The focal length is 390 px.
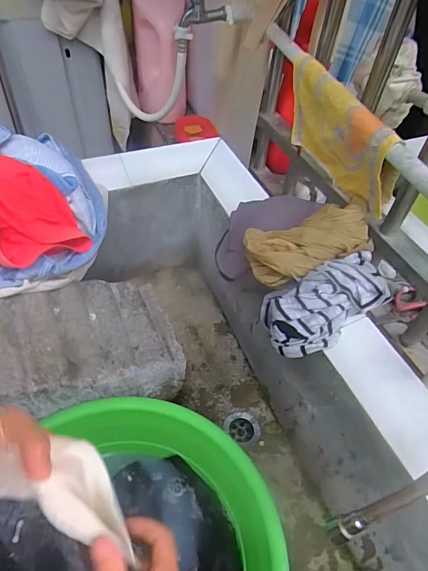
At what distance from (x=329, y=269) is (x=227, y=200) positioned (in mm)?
232

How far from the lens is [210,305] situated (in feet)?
2.647

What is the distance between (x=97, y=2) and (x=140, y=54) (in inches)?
7.57

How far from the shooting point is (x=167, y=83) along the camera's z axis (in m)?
1.071

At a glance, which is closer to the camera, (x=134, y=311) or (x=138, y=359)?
(x=138, y=359)

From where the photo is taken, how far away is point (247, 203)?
0.618 meters

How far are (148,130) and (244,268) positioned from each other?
2.327 ft

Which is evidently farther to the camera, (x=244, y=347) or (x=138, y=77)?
(x=138, y=77)

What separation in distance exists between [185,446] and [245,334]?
24.6cm

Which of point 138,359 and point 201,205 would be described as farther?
point 201,205

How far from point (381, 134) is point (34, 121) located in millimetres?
874

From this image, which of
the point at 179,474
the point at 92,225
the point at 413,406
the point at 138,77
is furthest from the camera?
the point at 138,77

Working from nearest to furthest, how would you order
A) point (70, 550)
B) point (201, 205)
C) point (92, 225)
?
point (70, 550), point (92, 225), point (201, 205)

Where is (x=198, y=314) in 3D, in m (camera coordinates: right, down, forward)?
(-0.031, 0.059, 0.787)

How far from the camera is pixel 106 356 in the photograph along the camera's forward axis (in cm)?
54.0

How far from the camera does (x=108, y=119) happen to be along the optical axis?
1161 millimetres

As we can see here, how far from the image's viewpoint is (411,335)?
58.6 centimetres

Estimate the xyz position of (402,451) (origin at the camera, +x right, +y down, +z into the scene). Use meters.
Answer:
(0.195, 0.171, 0.397)

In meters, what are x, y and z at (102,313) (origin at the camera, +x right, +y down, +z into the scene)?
(-0.169, 0.043, 0.591)

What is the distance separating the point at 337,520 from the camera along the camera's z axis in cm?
36.2

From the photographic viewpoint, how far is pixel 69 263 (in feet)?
1.879

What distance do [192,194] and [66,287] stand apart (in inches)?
11.41

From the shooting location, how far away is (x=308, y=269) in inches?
19.17
